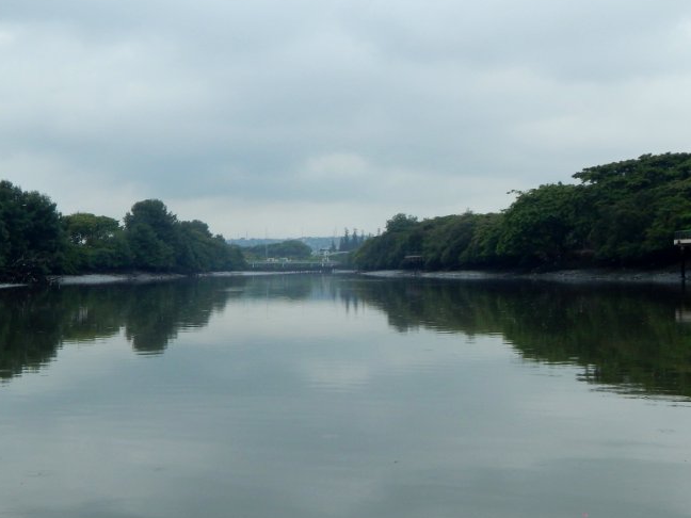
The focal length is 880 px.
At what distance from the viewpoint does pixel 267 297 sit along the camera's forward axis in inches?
2183

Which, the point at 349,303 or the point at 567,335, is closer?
the point at 567,335

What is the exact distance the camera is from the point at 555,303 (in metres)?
41.9

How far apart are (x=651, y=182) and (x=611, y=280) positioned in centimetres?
1164

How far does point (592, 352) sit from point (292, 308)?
23165 millimetres

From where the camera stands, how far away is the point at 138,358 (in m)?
19.9

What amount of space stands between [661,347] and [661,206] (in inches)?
2158

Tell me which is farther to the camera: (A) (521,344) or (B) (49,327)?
(B) (49,327)

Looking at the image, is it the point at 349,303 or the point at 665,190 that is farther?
the point at 665,190

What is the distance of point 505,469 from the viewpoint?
9719mm

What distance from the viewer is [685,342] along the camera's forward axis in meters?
22.1

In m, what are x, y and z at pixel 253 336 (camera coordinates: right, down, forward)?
(-2.73, 2.28, 25.82)

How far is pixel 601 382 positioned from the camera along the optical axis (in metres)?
15.9

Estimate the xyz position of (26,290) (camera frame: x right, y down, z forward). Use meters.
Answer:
(-25.12, 2.48, 67.85)

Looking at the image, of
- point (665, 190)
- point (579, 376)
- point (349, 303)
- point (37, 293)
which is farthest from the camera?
point (665, 190)

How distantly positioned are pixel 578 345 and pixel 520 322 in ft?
26.0

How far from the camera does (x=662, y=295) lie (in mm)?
47255

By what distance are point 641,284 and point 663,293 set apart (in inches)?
739

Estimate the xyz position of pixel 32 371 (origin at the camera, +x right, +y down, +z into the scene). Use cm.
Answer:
(-641, 231, 1773)

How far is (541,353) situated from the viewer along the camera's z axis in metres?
20.5

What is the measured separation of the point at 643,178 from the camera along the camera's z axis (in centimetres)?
8118

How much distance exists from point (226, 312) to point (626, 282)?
42.9 m

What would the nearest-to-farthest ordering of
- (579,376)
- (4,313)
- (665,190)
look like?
(579,376) → (4,313) → (665,190)
